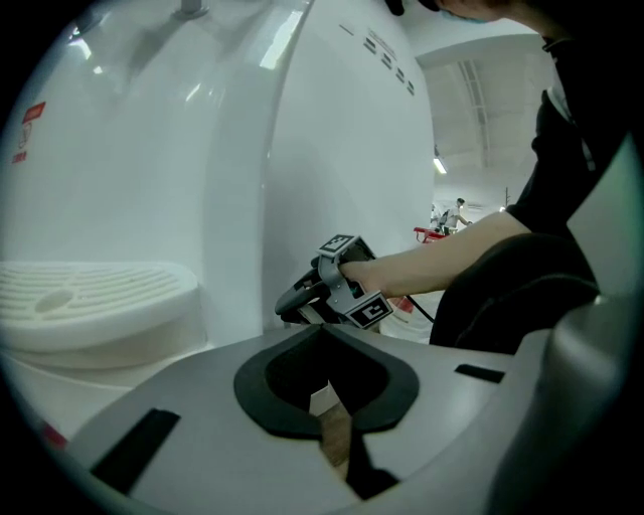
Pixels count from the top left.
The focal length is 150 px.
Q: Range to the spot at pixel <441, 185> (cm)?
A: Approx. 395.8 cm.
Q: Please report the distance between the lens and the spot at pixel <319, 172>. Answer in cm.
A: Approx. 36.8 cm.
Q: What distance is there between the spot at pixel <410, 206> and the spot at pixel <441, 185> (cm)?
A: Approx. 519.5 cm.
Q: Estimate how far from the lens the spot at pixel <396, 228> is. Answer in cm.
A: Approx. 64.2 cm.
Q: Out of the spot at pixel <331, 293> and the spot at pixel <295, 222>, which one is the farther away?
A: The spot at pixel <295, 222>.
Q: Range to the spot at pixel <403, 197> (cm)?
A: Approx. 62.5 cm.
Q: What depth would a depth sensor at the camera report for the spot at pixel <410, 206> (cm)?
A: Approx. 68.1 cm.
Q: What's the spatial distance between the spot at pixel <295, 222> and the spot at pixel <331, 293> (cm)?
A: Approx. 21.2 cm.
